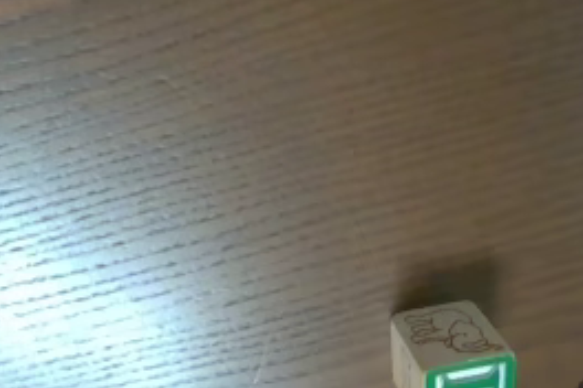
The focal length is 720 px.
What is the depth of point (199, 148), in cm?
21.6
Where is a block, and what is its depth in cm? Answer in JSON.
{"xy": [456, 360], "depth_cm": 22.3}
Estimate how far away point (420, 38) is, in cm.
21.0
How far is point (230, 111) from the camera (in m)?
0.21
